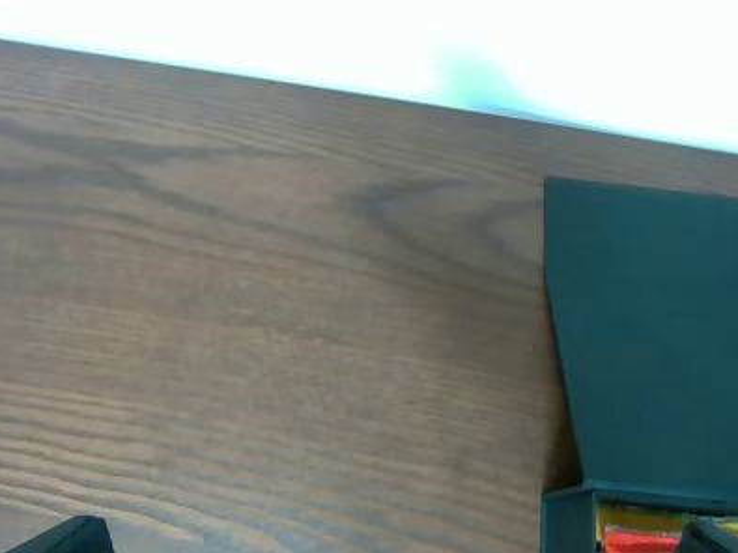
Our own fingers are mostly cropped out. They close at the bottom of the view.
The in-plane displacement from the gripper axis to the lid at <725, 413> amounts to 0.206 m to the right and 0.132 m down.
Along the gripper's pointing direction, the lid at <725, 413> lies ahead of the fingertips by 0.240 m.
